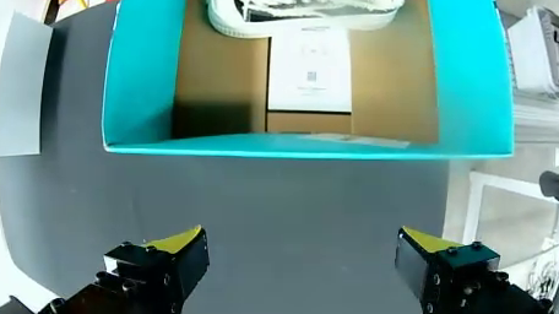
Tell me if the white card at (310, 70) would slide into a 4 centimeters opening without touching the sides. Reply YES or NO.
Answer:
NO.
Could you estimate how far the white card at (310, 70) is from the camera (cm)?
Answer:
35 centimeters.
